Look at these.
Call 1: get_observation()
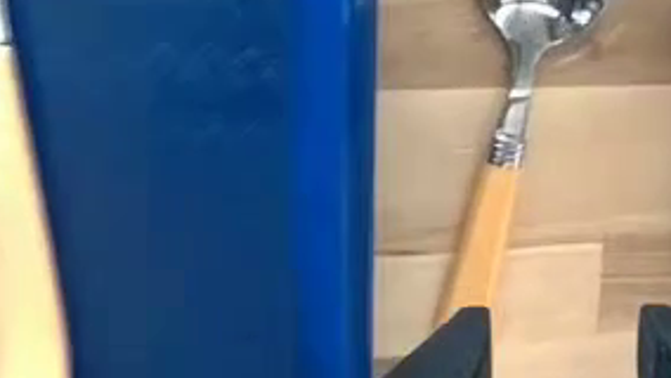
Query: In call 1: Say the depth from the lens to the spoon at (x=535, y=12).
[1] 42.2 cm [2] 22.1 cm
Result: [2]
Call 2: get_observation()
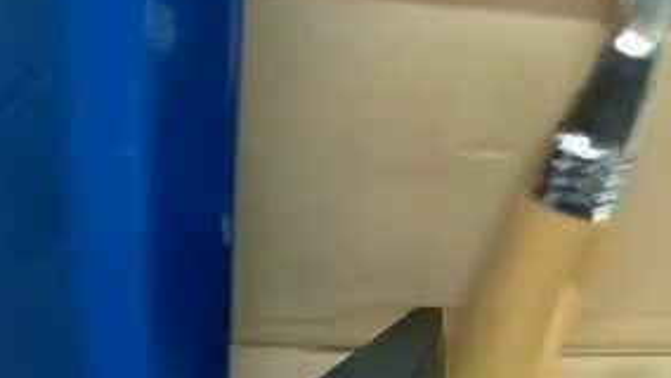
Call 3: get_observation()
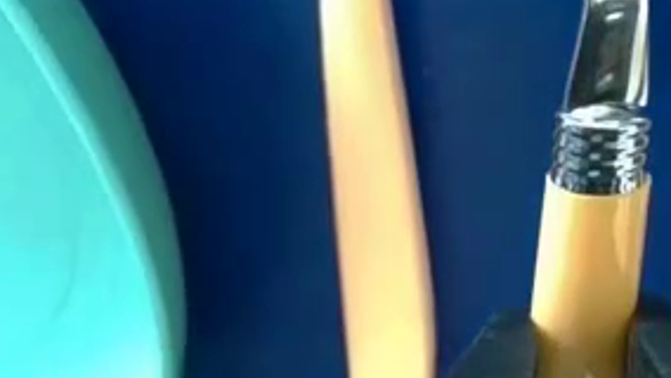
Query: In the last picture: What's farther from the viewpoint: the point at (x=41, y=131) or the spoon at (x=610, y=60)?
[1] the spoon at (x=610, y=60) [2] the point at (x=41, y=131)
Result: [2]
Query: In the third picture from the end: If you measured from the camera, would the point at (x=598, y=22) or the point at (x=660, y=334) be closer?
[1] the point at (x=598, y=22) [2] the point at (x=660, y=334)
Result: [2]
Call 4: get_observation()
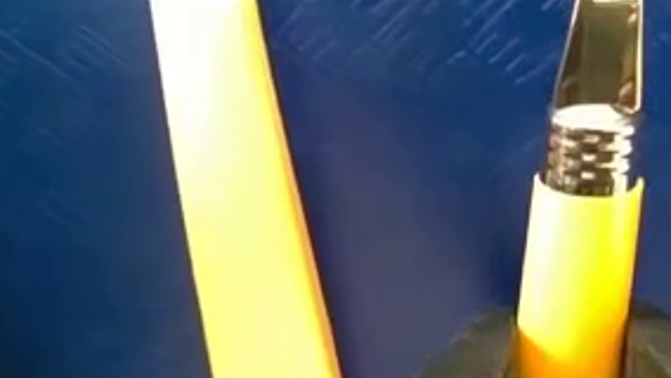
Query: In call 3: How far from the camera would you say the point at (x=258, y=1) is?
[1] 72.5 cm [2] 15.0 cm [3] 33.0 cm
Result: [2]
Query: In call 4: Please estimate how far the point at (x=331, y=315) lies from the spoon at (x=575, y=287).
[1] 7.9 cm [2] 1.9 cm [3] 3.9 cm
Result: [3]
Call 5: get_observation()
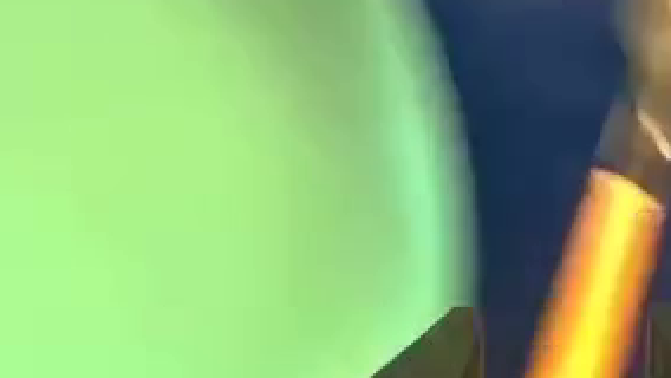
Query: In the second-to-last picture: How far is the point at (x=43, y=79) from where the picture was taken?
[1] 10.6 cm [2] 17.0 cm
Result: [1]
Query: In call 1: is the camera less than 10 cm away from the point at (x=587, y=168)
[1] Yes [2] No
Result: [2]
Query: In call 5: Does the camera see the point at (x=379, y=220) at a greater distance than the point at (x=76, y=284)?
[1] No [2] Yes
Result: [1]
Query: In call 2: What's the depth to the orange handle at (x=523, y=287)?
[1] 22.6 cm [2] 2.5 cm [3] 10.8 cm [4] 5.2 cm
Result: [3]
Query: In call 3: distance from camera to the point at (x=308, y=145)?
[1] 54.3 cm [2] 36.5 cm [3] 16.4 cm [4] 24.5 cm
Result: [3]
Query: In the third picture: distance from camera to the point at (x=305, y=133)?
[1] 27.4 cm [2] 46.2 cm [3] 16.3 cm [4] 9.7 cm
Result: [3]
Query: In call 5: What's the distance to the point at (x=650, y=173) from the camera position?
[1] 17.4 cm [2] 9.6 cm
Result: [1]
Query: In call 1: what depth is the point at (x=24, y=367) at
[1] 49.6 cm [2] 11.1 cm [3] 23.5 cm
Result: [3]
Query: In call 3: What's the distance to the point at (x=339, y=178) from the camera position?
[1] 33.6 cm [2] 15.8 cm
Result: [2]
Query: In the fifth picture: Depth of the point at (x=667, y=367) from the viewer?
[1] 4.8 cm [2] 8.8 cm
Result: [2]
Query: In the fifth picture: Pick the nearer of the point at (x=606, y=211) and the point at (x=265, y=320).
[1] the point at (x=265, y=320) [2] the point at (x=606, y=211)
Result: [2]
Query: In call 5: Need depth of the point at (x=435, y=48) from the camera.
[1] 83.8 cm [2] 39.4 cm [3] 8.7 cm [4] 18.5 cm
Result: [4]
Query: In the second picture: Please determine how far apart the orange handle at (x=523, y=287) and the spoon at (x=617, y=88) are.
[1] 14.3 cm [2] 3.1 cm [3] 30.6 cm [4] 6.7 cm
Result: [2]
